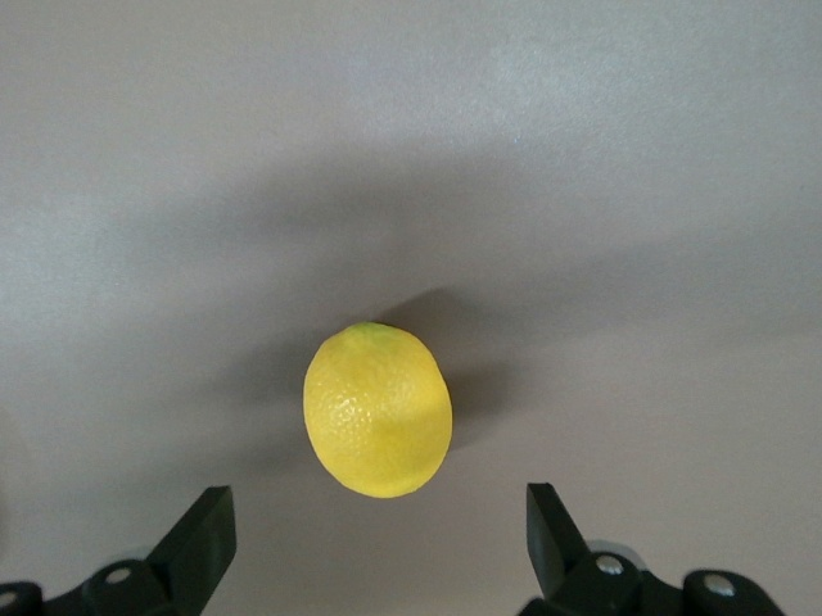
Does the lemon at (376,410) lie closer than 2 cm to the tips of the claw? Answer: No.
